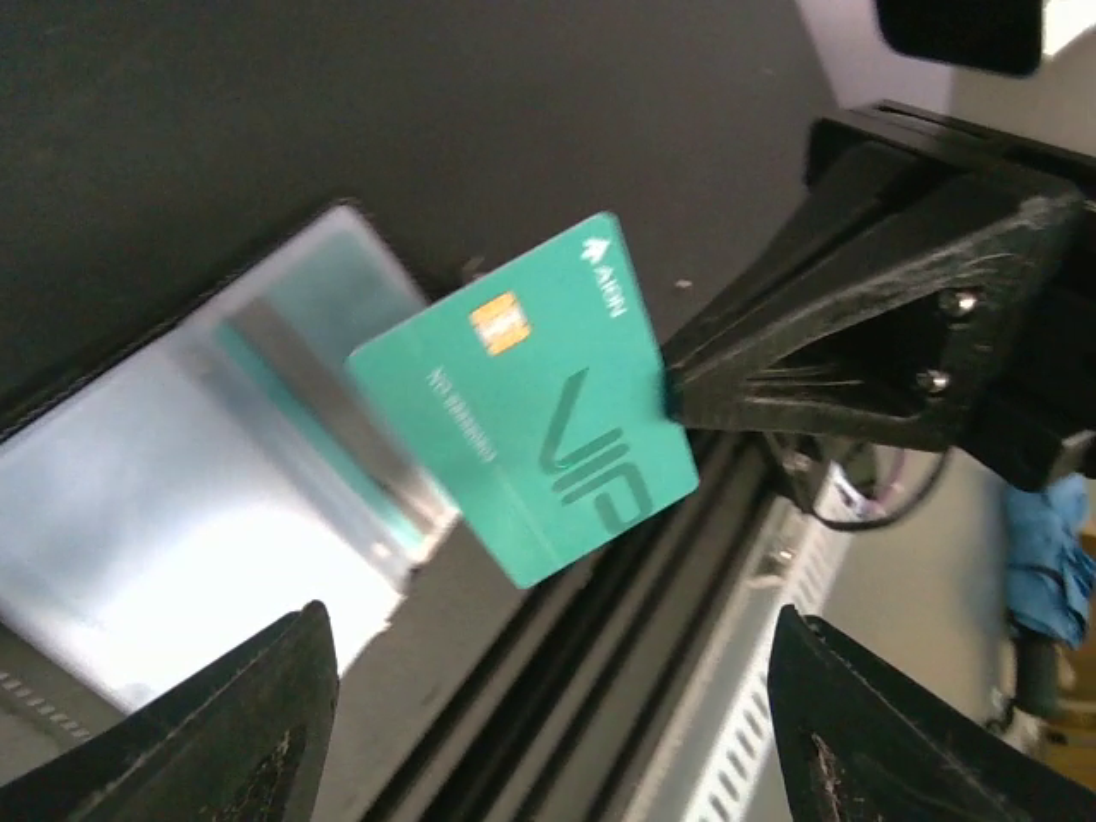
State whether the teal credit card lies to the right or left of the card holder at (189, 497) as seen in the image.

right

Given a 10 centimeters finger opening, is the teal credit card narrow enough?

yes

